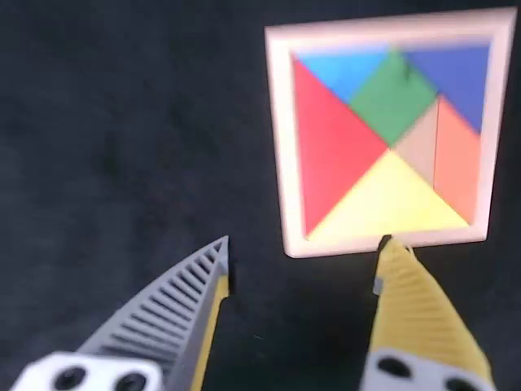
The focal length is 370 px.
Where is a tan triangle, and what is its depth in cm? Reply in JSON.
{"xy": [415, 147], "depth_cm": 20.9}
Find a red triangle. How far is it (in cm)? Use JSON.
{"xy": [339, 147], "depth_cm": 20.7}
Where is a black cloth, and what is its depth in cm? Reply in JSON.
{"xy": [138, 156], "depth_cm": 20.9}
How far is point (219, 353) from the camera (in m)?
0.245
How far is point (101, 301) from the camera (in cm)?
23.3
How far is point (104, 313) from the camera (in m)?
0.235
